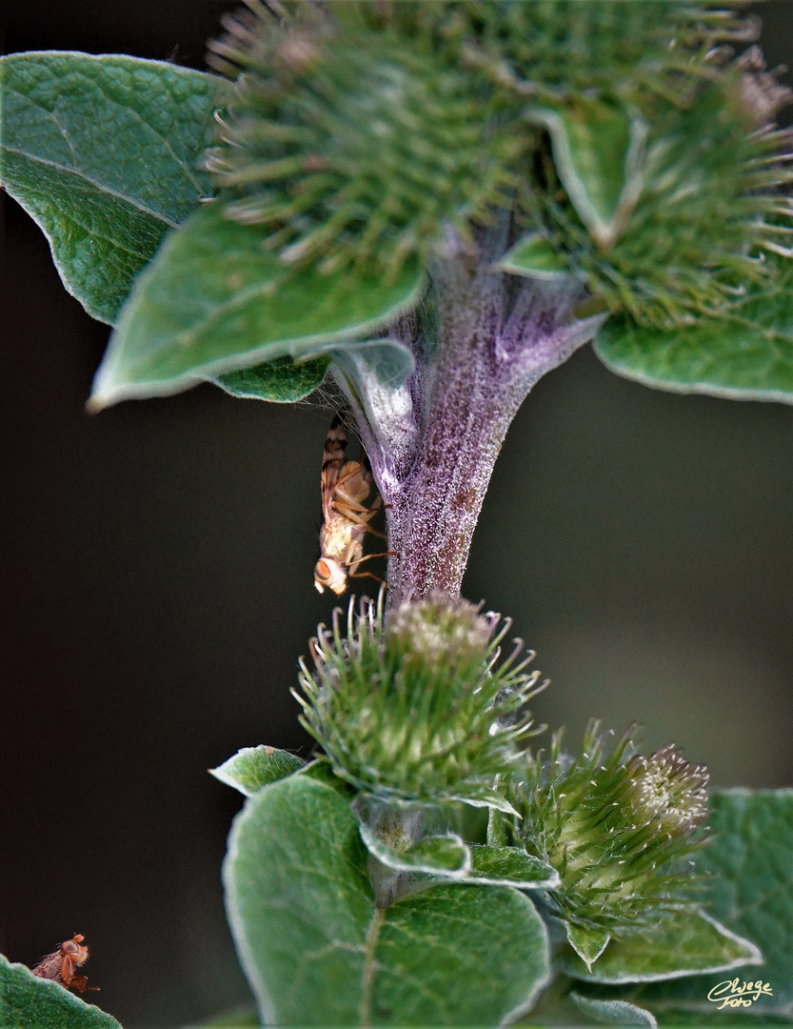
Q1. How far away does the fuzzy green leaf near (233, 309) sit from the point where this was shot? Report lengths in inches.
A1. Somewhere near 2.1 in.

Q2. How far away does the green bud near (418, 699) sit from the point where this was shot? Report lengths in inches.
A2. Somewhere near 2.5 in.

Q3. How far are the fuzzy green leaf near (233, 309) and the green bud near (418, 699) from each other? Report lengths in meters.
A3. About 0.019 m, straight-line.

